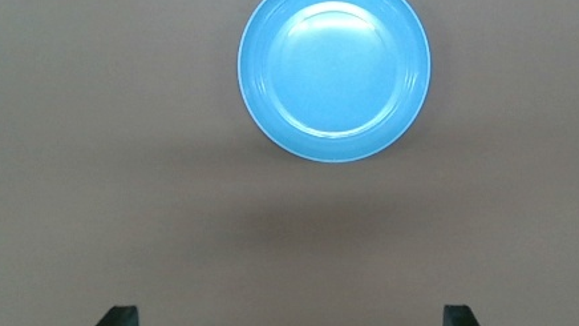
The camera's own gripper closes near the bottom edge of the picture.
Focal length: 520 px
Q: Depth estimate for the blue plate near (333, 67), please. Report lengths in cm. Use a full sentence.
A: From the viewpoint of this photo, the blue plate is 54.5 cm away.
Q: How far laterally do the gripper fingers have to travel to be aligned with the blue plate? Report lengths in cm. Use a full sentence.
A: The left-right offset of the blue plate with respect to the end effector is 1.9 cm to the right.
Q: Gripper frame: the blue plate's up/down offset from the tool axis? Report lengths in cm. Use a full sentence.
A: According to the wrist camera, the blue plate sits relative to the claw's center line at 8.6 cm up.
